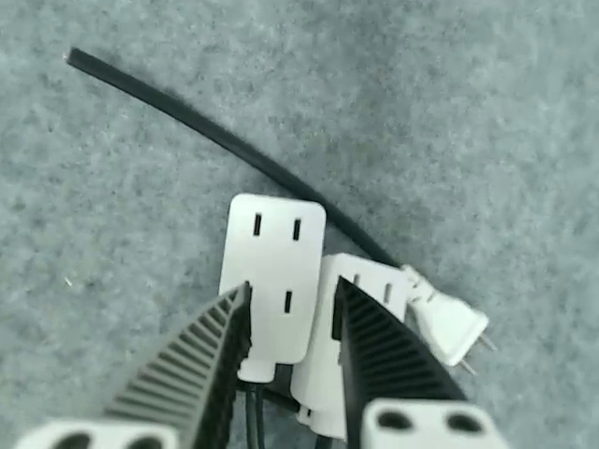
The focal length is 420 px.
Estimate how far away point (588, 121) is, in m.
0.199
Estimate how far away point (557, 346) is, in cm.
19.2
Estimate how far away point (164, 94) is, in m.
0.139
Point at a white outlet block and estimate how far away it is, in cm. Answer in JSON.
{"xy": [275, 234], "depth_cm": 13.3}
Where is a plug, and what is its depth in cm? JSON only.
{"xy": [450, 325], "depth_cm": 16.1}
